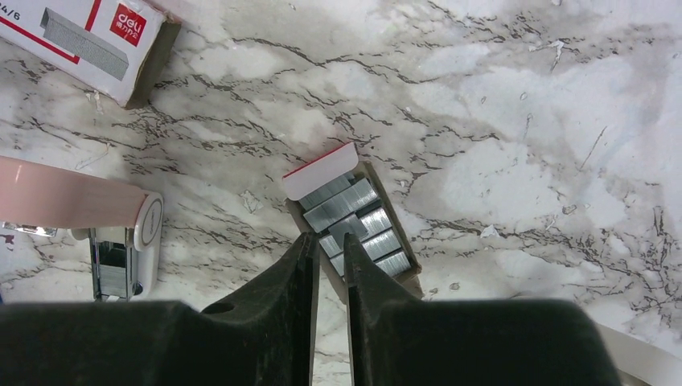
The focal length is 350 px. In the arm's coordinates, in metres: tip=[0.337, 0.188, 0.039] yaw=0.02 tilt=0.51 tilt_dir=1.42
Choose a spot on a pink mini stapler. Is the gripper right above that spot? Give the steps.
Pink mini stapler: at (53, 197)
Spot straight below the gripper: (328, 222)
Error right in the picture ≈ -0.072 m
Error up in the picture ≈ 0.040 m
Picture right, in the arm's axes = (cos(yaw), sin(yaw)) = (cos(0.02), sin(0.02)) = (1.000, 0.020)
Picture up, in the arm's axes = (-sin(yaw), cos(yaw)) = (-0.020, 1.000)
Move = error right · picture right + error up · picture up = -0.072 · (1.000, 0.020) + 0.040 · (-0.020, 1.000) = (-0.073, 0.039) m
New position = tip + move = (0.337, 0.188) + (-0.073, 0.039) = (0.264, 0.227) m
Distance to move = √((-0.073)² + 0.039²) = 0.083 m
Lined up (within 0.02 m)? 0.083 ≥ 0.02, so no
